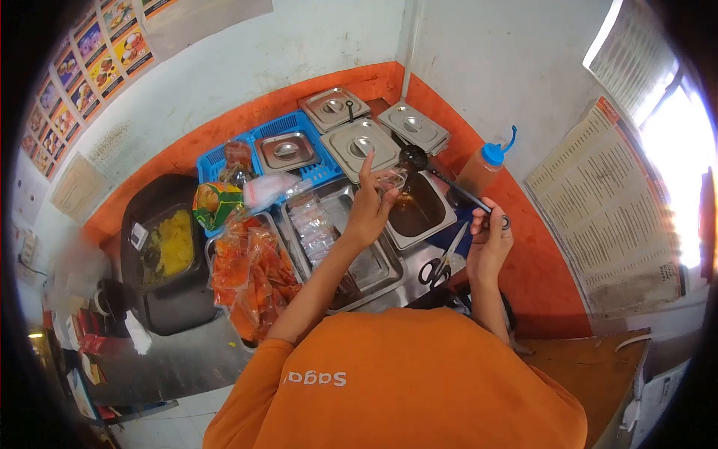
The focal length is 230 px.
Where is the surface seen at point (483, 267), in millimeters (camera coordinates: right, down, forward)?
(168, 61, 291)

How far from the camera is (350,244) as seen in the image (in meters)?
0.354

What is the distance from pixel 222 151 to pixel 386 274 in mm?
616

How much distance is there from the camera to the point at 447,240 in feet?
1.809

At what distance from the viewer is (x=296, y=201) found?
55.0 cm

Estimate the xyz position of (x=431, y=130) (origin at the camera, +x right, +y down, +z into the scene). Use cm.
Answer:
(18.4, -26.0, 57.5)

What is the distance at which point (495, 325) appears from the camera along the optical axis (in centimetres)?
29.3

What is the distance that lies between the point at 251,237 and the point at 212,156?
1.142 feet

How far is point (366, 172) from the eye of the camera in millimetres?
350

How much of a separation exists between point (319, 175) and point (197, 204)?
0.343 m

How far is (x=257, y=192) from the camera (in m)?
0.526

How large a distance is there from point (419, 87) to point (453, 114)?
0.537ft

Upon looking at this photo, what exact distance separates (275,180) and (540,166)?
25.05 inches

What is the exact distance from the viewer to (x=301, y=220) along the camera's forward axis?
54.1 cm

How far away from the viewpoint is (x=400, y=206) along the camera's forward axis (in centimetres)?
61.5

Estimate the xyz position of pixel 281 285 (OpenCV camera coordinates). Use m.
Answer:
(-0.170, 0.125, 0.440)

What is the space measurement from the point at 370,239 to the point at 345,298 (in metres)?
0.202

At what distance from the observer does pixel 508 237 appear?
293 mm
